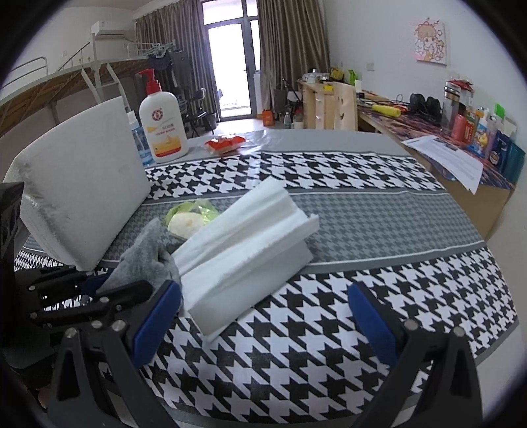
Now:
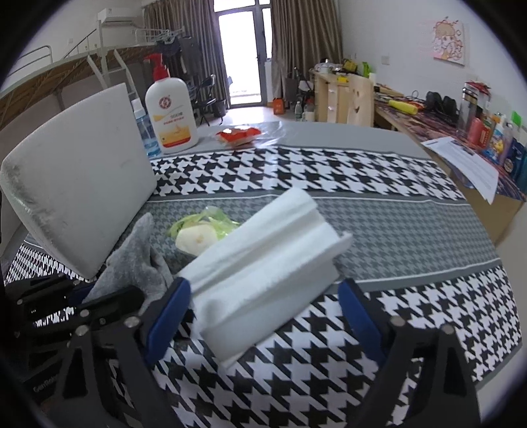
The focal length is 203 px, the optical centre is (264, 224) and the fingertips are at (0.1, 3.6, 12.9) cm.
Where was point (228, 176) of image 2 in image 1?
[215, 180]
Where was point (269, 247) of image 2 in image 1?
[248, 231]
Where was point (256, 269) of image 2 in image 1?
[236, 250]
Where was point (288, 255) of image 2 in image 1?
[264, 236]
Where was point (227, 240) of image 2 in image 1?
[212, 225]
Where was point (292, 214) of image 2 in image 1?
[267, 201]
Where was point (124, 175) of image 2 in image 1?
[122, 179]
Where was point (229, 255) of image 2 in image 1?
[214, 239]
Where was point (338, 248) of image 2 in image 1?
[306, 228]
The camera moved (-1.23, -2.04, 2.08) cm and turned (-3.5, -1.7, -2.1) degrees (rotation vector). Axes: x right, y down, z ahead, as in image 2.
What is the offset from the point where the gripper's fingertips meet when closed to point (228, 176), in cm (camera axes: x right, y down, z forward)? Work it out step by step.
Match in image 1: (215, 180)
Lens distortion: small
Corrected for the turn = (215, 180) rotated by (3.5, 1.7, 2.1) degrees = (223, 165)
Shift in y = 165 - 176 = -11 px
Pixels from centre = 165 - 224 = -59 px
Depth = (focal length * move down - pixels from centre * move ahead) / shift = (203 * (-2.04) - (-59) * 2.08) / (-11) = (-414.12 - (-122.72)) / (-11) = -291.4 / (-11) = 26.5 cm
Right of the camera: about -4.8 cm
Down from the camera: about -6.4 cm
Offset = (right, down, depth) - fingertips = (-4.8, -6.4, 26.5) - (0.1, 3.6, 12.9) = (-4.9, -10.0, 13.6) cm
Would the fingertips close on that exact spot? no
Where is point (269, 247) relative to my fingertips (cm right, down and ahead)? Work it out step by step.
Match in image 1: (248, 231)
Lens distortion: small
Corrected for the turn = (248, 231) rotated by (3.5, 1.7, 2.1) degrees = (254, 218)
Shift in y = 218 - 247 = -29 px
Pixels from centre = 218 - 224 = -6 px
Depth = (focal length * move down - pixels from centre * move ahead) / shift = (203 * (-2.04) - (-6) * 2.08) / (-29) = (-414.12 - (-12.48)) / (-29) = -401.64 / (-29) = 13.8 cm
Right of the camera = (x - centre x) * depth / focal length = (269 - 264) * 13.8 / 203 = 0.3 cm
Down from the camera = (y - centre y) * depth / focal length = (247 - 224) * 13.8 / 203 = 1.6 cm
Offset = (right, down, depth) - fingertips = (0.3, 1.6, 13.8) - (0.1, 3.6, 12.9) = (0.2, -2.0, 0.9) cm
Would the fingertips close on that exact spot? maybe
